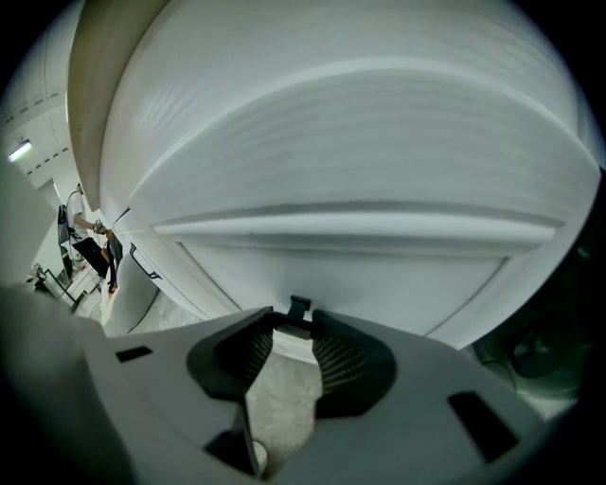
[INFO] the spot at pixel [191, 302] or the spot at pixel [309, 330] in front: spot at pixel [309, 330]
[INFO] the spot at pixel [398, 335] z-depth (cm): 5.6
[INFO] the spot at pixel [204, 311] camera range (cm): 30.7
[INFO] depth at the spot at pixel [371, 330] (cm): 6.5
